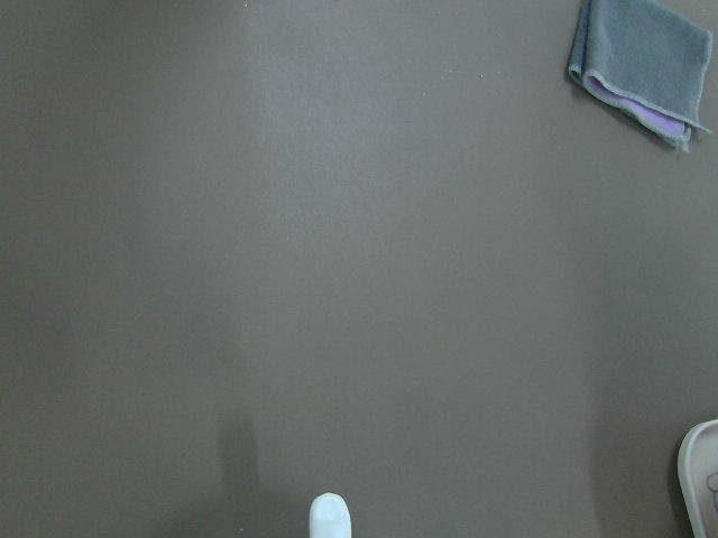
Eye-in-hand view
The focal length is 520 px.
1. Distance, the surface at [107, 372] to the surface at [9, 252], in centimeters?
~7.8 centimeters
2. how far away is the surface at [576, 101] from the camera in this shot
I need it in centimeters.
~41.1 centimeters
3. What distance separates the surface at [576, 101] from the surface at [527, 223], in centimeters?
~12.3 centimeters
